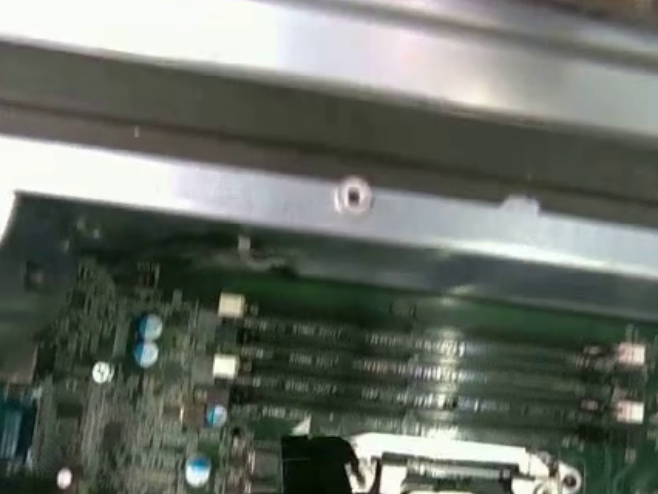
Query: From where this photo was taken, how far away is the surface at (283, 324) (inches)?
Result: 8.7 in.
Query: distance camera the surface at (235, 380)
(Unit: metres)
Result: 0.214 m.
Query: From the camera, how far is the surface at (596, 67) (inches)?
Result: 11.6 in.
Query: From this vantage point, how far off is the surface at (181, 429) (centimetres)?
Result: 21.3 cm.
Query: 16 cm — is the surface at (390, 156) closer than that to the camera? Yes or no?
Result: Yes.
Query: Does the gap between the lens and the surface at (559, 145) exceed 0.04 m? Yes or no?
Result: Yes.
